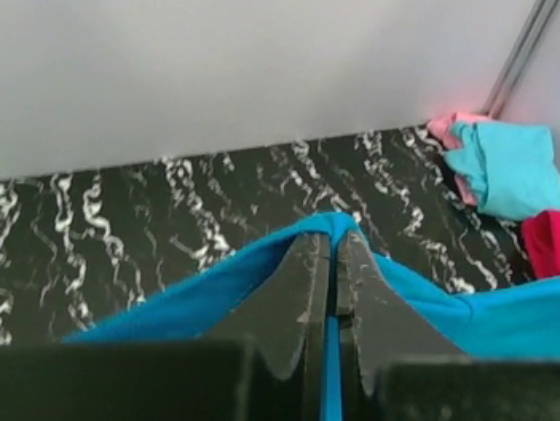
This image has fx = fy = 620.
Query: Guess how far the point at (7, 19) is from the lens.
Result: 71.7 centimetres
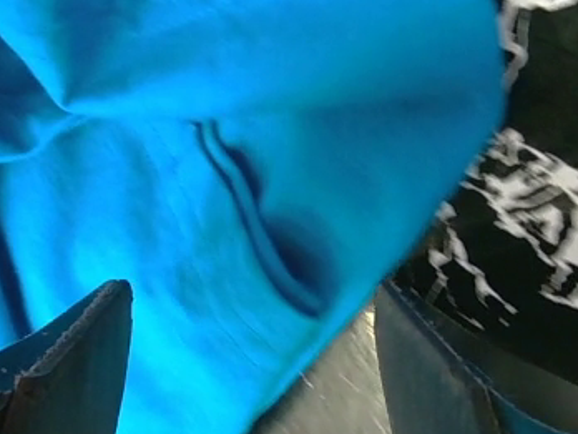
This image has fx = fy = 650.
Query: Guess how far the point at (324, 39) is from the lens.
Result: 13.5 centimetres
